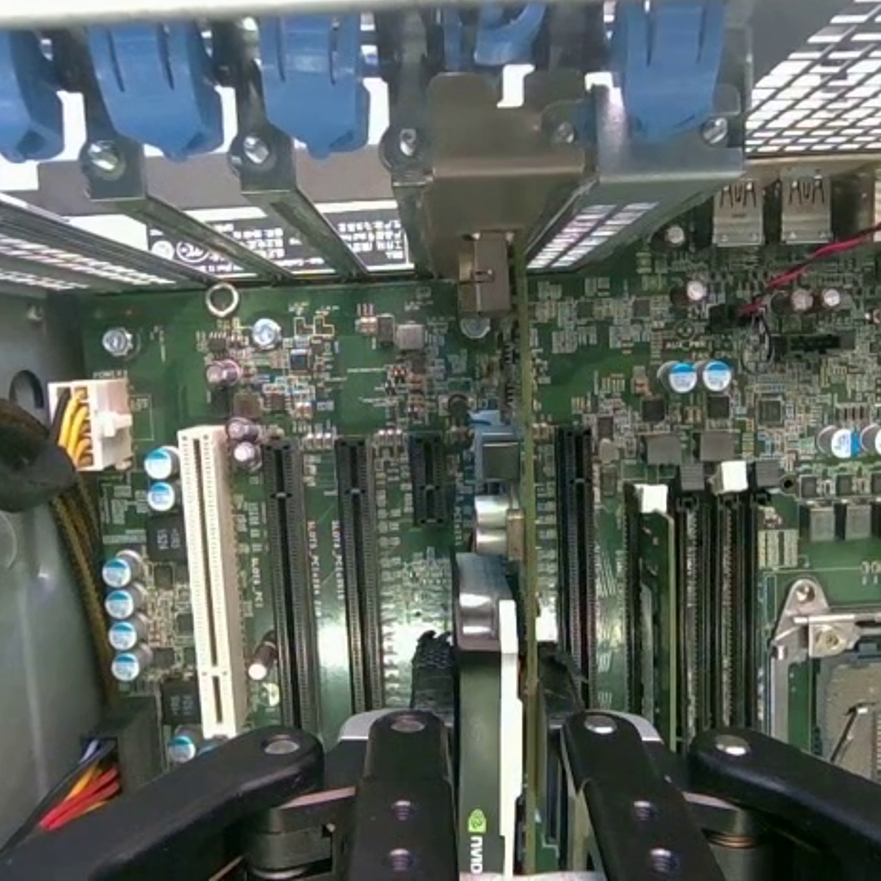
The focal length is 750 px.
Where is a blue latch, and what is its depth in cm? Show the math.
Pixel: (156, 82)
Opposite edges: (105, 102), (205, 73)
Apparent size = √((205 − 105)² + (102 − 73)²) = 104 px
Real size ≈ 1.2 cm
Distance = focal length × real size ÷ apparent size = 750 × 1.2 ÷ 104 = 8.7 cm
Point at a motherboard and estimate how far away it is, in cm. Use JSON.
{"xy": [754, 407], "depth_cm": 21.2}
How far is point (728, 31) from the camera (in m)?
0.096
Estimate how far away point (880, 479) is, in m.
0.214
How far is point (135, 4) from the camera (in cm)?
5.9
